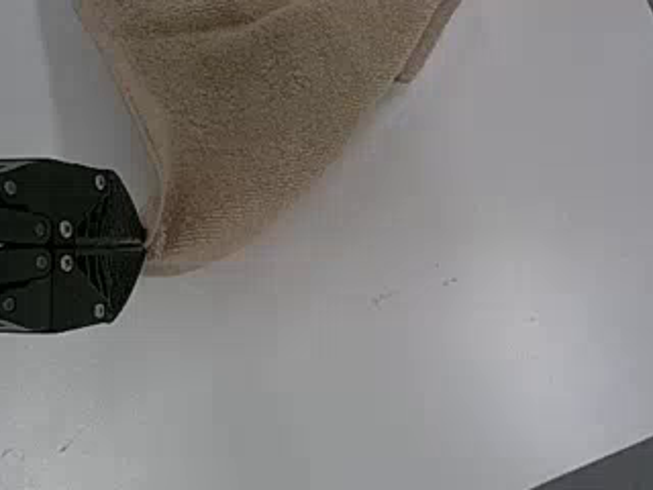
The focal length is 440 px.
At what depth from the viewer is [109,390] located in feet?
0.767

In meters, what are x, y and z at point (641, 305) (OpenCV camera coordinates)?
(0.226, 0.043, 0.335)

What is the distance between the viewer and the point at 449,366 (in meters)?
0.287

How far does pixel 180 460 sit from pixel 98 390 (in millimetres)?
59

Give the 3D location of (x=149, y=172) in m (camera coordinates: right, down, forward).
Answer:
(-0.109, -0.044, 0.264)

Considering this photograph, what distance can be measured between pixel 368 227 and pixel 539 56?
0.688 ft

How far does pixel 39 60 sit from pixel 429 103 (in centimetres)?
26.2

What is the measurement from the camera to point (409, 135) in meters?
0.317

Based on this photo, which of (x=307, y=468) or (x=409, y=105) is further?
(x=409, y=105)

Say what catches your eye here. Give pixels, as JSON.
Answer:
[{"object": "cloth", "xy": [252, 131]}]

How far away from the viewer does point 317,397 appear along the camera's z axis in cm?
26.2

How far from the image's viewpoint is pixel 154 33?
0.831 ft

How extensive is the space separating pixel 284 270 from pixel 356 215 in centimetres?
6.1

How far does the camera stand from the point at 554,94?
35.7 centimetres

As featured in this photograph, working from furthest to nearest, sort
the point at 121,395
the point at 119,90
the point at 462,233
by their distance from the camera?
the point at 462,233 > the point at 119,90 > the point at 121,395

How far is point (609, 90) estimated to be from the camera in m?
0.372

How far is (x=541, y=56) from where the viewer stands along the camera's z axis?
1.190 feet
